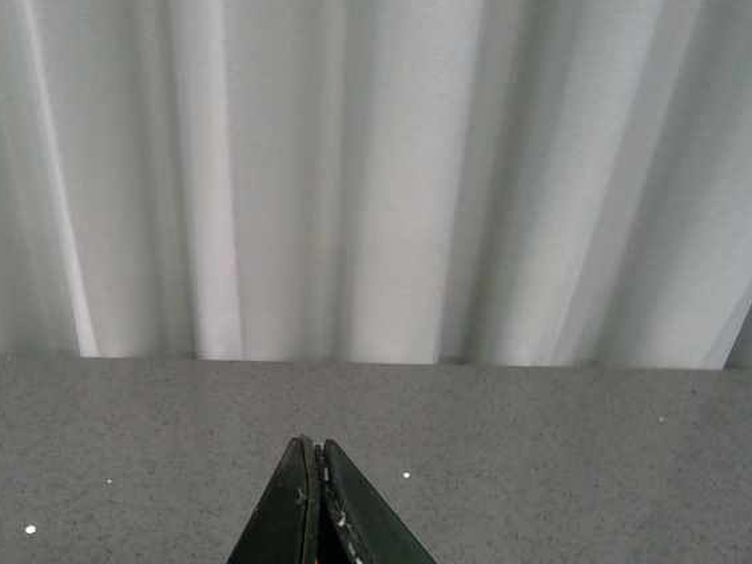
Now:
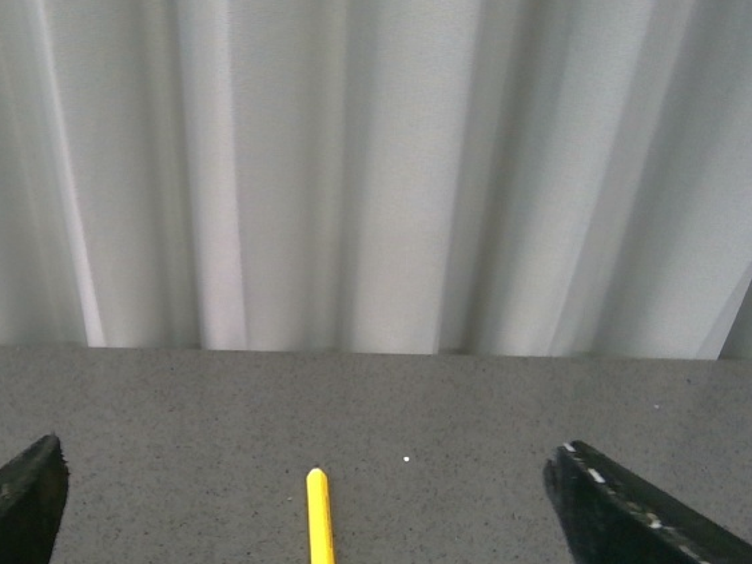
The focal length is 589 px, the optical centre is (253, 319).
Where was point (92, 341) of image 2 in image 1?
[85, 351]
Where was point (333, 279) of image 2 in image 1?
[330, 288]
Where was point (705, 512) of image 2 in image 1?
[714, 531]
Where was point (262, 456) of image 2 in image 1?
[258, 472]
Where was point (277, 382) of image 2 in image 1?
[273, 394]
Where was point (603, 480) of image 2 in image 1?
on the gripper
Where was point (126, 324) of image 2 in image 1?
[119, 333]
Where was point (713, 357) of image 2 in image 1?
[719, 367]
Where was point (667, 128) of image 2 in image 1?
[672, 134]
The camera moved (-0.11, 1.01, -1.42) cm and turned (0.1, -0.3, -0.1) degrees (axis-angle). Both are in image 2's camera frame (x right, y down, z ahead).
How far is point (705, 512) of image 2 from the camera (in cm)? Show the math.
Same point in image 1: (714, 531)
Lens distortion: too large to triangulate
Depth by eye ~ 42.2 cm
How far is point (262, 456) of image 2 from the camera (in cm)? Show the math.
Same point in image 1: (258, 472)
Lens distortion: small
Corrected for the turn = (258, 472) rotated by (-0.1, 0.3, 0.1) degrees = (261, 473)
Disparity in y = 473 - 456 = 17 px
Pixels from centre = 473 - 319 = 154 px
Depth = (focal length * move down - pixels from centre * move ahead) / disparity = (589 * 1.01 - 154 * (-1.42)) / 17 = (594.89 - (-218.68)) / 17 = 813.57 / 17 = 47.9 cm
